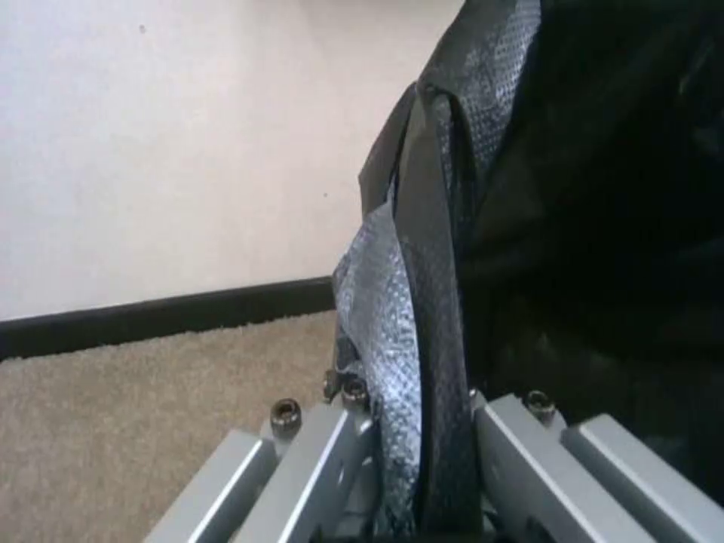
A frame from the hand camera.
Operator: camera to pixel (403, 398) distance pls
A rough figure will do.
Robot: about 0.10 m
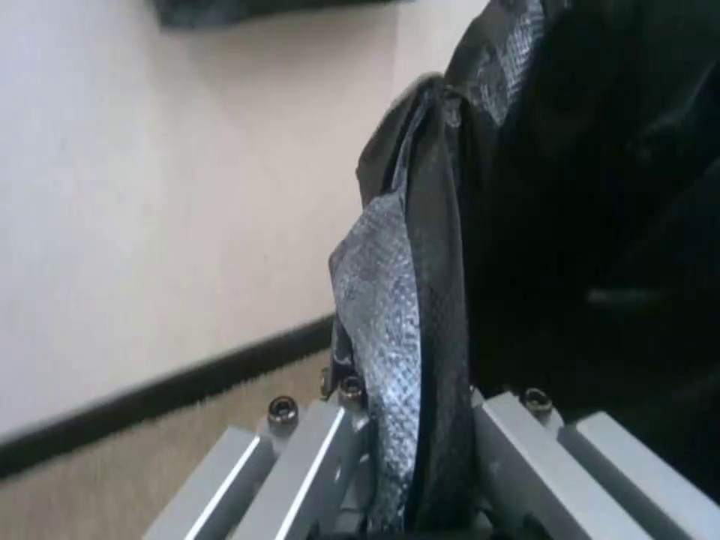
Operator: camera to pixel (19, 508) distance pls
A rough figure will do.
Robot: about 0.48 m
